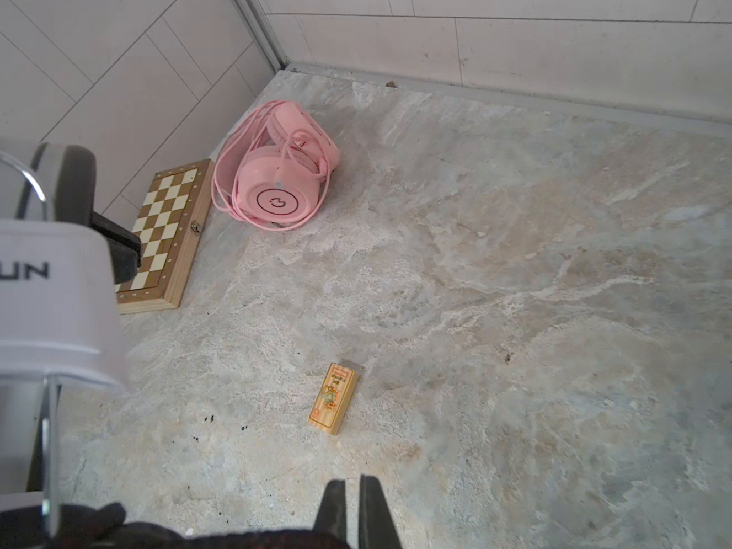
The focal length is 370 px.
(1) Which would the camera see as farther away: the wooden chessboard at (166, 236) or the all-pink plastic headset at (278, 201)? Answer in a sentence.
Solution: Of the wooden chessboard at (166, 236) and the all-pink plastic headset at (278, 201), the more distant from the viewpoint is the wooden chessboard.
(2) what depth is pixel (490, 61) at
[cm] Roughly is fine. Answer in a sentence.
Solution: In this image, the depth of pixel (490, 61) is roughly 49cm.
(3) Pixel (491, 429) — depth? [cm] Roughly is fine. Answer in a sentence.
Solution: From the lens, pixel (491, 429) is about 31cm away.
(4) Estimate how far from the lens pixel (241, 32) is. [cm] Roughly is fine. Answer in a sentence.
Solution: In camera coordinates, pixel (241, 32) has a depth of 70cm.
